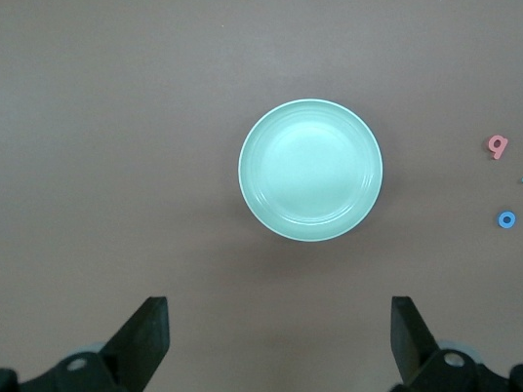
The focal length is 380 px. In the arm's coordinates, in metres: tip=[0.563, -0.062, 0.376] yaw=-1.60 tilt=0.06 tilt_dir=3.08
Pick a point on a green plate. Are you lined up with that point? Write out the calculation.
Green plate: pixel (309, 170)
Spot straight below the gripper: (298, 166)
Error right in the picture ≈ 0.016 m
Error up in the picture ≈ -0.006 m
Picture right, in the arm's axes = (cos(yaw), sin(yaw)) = (cos(-1.60), sin(-1.60)) = (-0.029, -1.000)
Picture up, in the arm's axes = (-sin(yaw), cos(yaw)) = (1.000, -0.029)
Move = error right · picture right + error up · picture up = 0.016 · (-0.029, -1.000) + (-0.006) · (1.000, -0.029) = (-0.006, -0.016) m
New position = tip + move = (0.563, -0.062) + (-0.006, -0.016) = (0.557, -0.078) m
Length of the move = √((-0.006)² + (-0.016)²) = 0.017 m
Lined up (within 0.02 m)? 0.017 < 0.02, so yes
